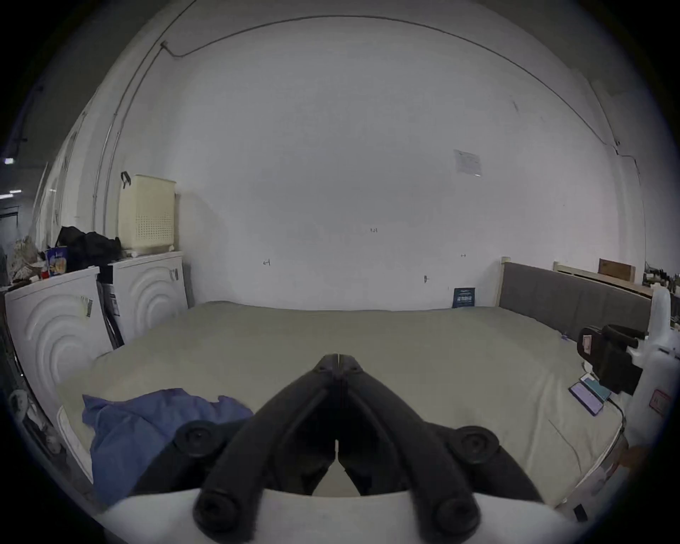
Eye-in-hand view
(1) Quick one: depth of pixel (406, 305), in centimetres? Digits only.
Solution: 119.3
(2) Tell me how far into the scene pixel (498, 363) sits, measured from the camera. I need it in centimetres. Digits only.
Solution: 52.1
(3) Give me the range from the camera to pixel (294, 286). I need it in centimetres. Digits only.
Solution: 118.6
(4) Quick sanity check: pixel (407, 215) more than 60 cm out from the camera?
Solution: Yep
